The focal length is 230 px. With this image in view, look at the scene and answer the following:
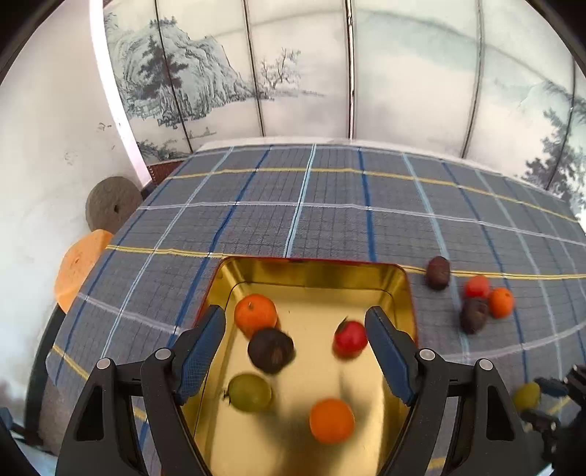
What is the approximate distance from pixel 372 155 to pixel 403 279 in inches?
13.73

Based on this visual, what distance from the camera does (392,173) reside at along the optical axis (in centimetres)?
38.2

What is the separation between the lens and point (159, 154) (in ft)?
4.083

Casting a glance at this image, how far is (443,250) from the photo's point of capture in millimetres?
252

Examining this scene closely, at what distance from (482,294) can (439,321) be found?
62 mm

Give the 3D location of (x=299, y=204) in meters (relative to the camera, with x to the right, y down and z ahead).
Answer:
(0.008, -0.064, 0.333)

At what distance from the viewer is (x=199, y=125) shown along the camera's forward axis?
3.476 feet

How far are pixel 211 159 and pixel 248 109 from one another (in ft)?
2.215

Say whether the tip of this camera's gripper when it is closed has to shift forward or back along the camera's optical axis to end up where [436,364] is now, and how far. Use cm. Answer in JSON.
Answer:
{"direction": "back", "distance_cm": 6.9}

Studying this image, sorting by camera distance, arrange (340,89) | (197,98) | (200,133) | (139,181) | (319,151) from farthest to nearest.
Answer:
(139,181), (200,133), (197,98), (340,89), (319,151)

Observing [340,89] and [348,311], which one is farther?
[340,89]

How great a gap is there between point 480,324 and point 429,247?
12.6 centimetres

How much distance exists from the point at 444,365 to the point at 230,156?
530 mm

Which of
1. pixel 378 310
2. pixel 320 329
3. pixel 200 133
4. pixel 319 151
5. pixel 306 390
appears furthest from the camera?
pixel 200 133

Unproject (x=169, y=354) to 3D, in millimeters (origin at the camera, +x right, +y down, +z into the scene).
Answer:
(-47, 40, 68)

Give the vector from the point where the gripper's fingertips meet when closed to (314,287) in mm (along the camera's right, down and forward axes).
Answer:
(22, 7, 101)

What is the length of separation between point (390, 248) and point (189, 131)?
1300 mm

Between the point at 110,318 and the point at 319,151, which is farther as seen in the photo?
the point at 319,151

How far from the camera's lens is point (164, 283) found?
0.830ft

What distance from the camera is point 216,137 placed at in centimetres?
110.6

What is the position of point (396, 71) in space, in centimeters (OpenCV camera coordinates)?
(35.5, -61.1, 54.0)

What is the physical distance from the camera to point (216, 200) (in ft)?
1.181

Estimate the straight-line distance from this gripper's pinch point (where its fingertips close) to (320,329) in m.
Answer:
0.088

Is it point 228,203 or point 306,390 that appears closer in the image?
point 306,390

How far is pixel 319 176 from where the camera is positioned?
38.4cm

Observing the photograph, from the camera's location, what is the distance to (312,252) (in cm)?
26.8

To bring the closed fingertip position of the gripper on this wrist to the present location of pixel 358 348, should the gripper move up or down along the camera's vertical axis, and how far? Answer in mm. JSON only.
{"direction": "down", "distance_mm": 50}
